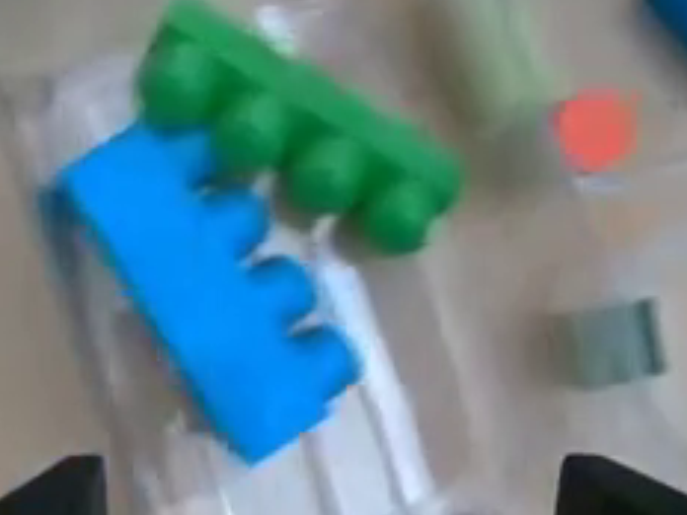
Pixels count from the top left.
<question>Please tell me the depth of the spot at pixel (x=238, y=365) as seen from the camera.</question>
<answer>Approx. 34.7 cm</answer>
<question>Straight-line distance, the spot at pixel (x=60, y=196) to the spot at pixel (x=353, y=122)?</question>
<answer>Approx. 11.7 cm</answer>
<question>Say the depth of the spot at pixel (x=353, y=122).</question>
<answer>Approx. 35.6 cm</answer>
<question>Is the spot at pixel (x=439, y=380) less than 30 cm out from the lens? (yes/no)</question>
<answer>No</answer>
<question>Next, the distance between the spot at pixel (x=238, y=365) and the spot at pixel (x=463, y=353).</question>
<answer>Approx. 10.5 cm</answer>
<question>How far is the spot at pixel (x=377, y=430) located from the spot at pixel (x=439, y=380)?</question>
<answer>Approx. 3.4 cm</answer>
